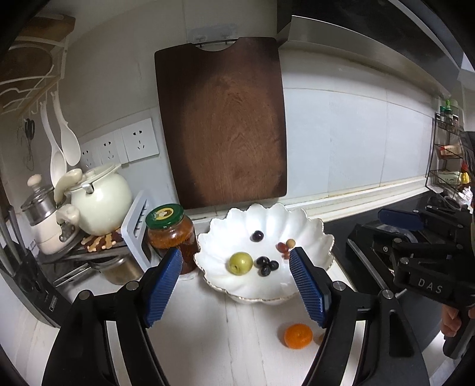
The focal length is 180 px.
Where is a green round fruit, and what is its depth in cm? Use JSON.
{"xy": [240, 263], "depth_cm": 34.2}
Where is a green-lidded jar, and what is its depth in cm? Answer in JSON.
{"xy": [171, 230], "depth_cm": 33.1}
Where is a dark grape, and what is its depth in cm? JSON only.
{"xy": [257, 236], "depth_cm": 43.7}
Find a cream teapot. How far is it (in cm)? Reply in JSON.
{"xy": [98, 202], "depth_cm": 28.4}
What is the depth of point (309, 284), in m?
0.080
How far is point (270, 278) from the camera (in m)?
0.344
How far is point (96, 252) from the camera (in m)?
0.282
